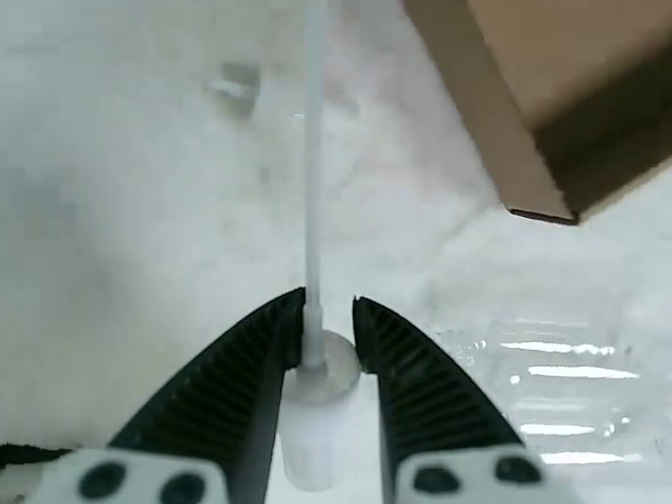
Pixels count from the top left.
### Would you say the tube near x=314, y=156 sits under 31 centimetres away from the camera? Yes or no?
yes

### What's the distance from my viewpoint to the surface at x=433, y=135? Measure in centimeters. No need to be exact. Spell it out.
twenty-four centimetres

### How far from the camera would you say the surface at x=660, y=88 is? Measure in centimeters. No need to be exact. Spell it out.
twenty-six centimetres

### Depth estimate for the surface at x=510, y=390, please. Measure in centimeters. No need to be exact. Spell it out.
twenty-five centimetres

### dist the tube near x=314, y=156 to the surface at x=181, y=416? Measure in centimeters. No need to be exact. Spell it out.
sixteen centimetres

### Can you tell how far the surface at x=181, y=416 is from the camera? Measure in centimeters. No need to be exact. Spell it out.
nine centimetres

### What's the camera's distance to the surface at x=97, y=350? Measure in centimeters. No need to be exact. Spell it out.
twenty-two centimetres

